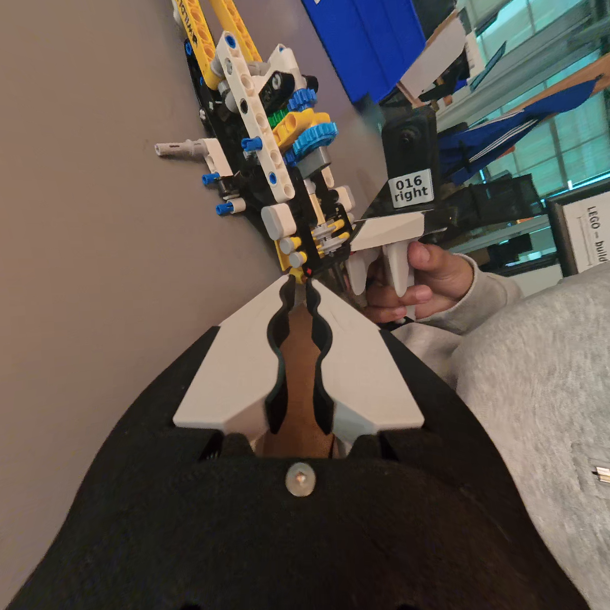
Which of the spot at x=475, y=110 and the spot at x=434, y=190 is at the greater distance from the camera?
spot at x=475, y=110
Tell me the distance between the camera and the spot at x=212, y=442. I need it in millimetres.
61
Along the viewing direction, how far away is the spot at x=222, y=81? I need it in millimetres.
128
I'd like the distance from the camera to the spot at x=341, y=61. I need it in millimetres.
346
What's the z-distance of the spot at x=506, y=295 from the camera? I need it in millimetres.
269
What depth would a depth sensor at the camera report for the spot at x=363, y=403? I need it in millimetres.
69
